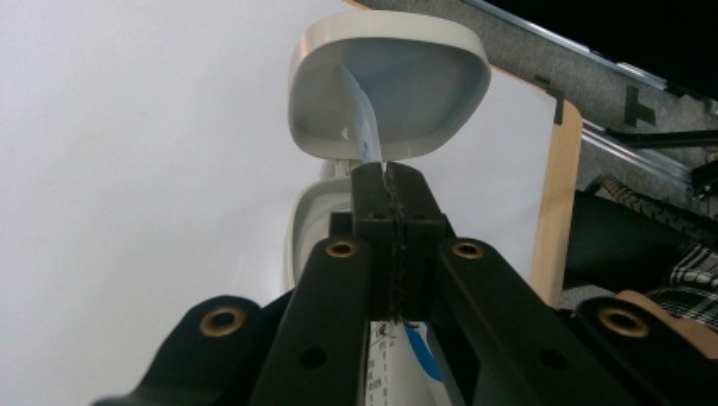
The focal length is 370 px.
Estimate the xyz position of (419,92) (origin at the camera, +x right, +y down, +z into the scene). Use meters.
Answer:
(0.024, -0.044, 0.146)

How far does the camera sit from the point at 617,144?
1202mm

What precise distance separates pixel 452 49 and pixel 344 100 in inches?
1.76

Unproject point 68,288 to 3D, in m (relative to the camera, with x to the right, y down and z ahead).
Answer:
(-0.181, 0.053, 0.227)

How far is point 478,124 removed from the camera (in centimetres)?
34.4

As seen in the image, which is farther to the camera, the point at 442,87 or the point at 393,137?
the point at 393,137

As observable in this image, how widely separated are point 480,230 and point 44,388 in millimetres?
307

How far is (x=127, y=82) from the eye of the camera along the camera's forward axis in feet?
0.93

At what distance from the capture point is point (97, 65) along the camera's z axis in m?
0.28

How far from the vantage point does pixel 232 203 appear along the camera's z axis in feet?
0.88

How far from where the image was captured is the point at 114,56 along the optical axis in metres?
0.29

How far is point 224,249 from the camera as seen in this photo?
0.26 m

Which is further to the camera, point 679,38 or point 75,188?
point 679,38

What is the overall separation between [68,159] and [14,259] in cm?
7.2

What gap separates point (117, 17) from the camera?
11.84 inches

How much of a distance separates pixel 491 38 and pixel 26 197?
1.37m

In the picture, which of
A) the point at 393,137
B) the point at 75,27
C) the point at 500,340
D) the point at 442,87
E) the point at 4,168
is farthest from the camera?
the point at 75,27

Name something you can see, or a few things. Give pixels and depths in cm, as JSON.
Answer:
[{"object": "white cap", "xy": [390, 85], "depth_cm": 13.9}]
